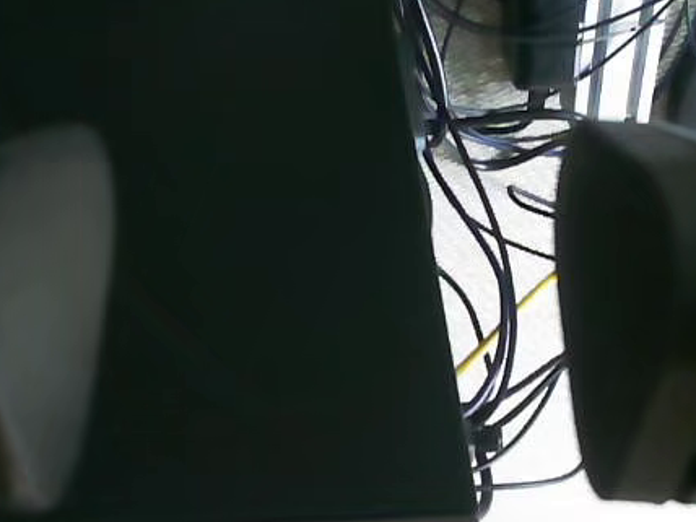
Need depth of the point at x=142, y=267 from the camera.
Close to 32.2 centimetres.
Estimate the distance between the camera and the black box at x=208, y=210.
Roughly 34.3 centimetres from the viewpoint.
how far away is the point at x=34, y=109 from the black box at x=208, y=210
Roughly 11.3 centimetres.
